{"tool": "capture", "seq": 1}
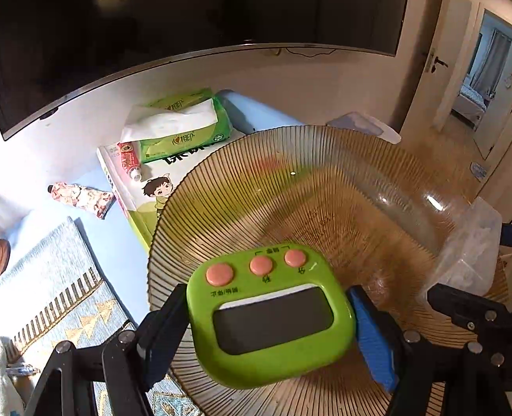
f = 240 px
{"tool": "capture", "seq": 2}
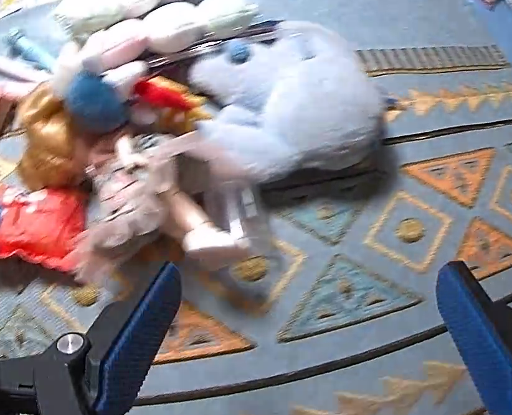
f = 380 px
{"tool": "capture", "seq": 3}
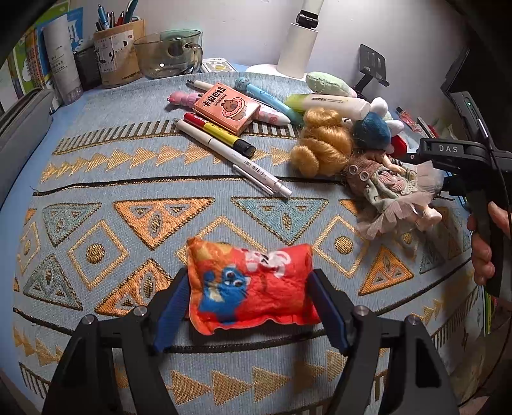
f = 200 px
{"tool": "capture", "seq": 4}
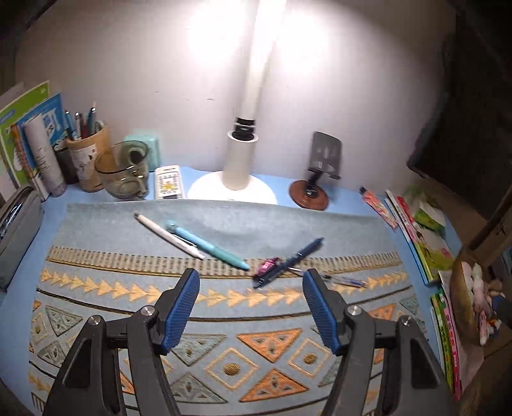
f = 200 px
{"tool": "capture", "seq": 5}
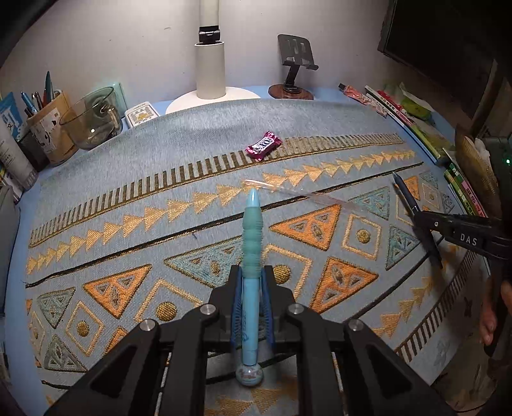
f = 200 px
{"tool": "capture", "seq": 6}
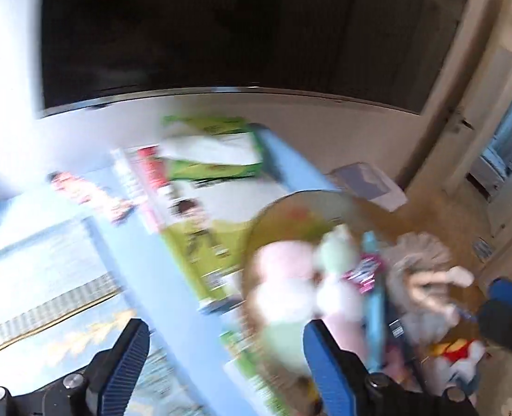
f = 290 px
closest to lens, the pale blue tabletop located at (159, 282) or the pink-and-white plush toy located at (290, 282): The pink-and-white plush toy.
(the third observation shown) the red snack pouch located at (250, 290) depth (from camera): 3.9 in.
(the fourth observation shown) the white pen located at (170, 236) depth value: 10.7 in.
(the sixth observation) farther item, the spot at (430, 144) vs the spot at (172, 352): The spot at (430, 144).
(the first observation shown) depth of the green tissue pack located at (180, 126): 10.8 in.
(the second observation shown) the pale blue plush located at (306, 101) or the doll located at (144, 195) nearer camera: The doll.
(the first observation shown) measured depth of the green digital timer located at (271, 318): 3.4 in.
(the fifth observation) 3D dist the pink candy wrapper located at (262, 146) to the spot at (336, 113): 7.9 in.
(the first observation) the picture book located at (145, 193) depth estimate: 10.7 in.
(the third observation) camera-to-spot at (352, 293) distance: 5.2 in.
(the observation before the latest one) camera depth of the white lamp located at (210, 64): 8.7 in.
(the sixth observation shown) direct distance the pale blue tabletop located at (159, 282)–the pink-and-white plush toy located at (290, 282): 6.1 in.
